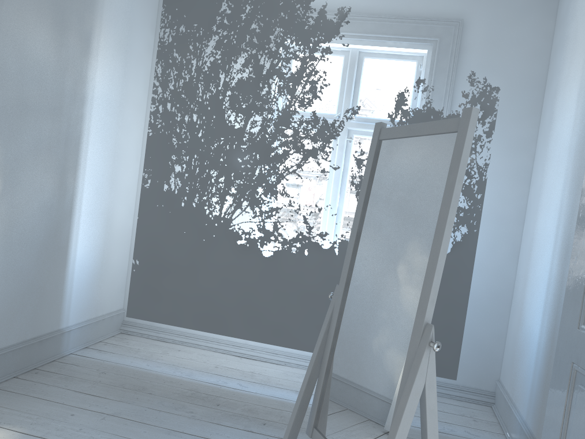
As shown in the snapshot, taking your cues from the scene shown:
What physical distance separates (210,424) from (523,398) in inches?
67.4

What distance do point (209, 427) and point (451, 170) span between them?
6.08 ft

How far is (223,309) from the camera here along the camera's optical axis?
327 cm

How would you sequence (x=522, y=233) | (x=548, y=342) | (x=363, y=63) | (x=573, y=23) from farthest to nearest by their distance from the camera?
(x=363, y=63), (x=522, y=233), (x=573, y=23), (x=548, y=342)

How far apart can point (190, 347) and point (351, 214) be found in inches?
61.2

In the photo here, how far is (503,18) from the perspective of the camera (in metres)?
3.41

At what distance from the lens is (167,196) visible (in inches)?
132

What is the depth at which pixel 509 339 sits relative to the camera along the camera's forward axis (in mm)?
3320

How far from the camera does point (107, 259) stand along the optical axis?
12.1ft

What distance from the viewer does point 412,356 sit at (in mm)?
1392

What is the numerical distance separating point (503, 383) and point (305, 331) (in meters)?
1.35

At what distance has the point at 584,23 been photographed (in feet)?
8.93

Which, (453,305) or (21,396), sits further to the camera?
(453,305)

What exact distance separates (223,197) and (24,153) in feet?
3.75

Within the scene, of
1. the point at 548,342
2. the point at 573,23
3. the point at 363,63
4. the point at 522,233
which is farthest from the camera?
the point at 363,63

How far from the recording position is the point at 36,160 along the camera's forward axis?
2.85 metres

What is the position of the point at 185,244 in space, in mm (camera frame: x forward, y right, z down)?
(3324, -697, 160)

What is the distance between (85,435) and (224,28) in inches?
96.0

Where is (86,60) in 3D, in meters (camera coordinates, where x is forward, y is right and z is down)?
(3.17, -1.27, -0.97)

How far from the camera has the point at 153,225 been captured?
11.1ft

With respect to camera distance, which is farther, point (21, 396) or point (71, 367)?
point (71, 367)

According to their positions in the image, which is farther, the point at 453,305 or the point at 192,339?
the point at 192,339

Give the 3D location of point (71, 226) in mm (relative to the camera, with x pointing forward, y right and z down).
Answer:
(3234, -1396, 42)
